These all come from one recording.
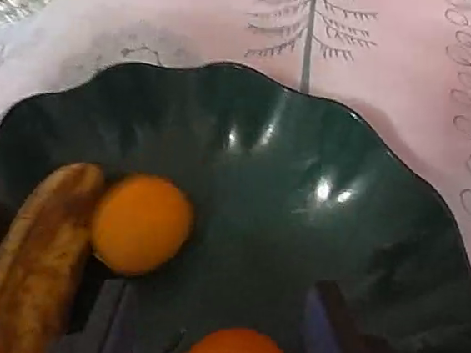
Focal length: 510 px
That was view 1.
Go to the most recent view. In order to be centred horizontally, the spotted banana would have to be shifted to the right.
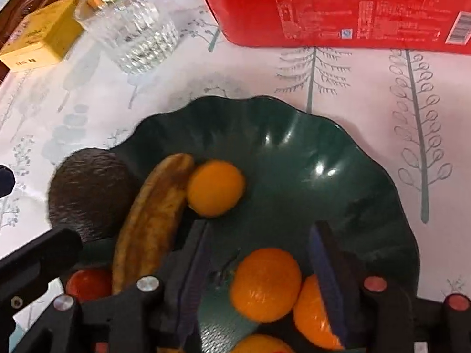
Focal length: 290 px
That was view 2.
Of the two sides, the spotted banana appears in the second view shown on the left.
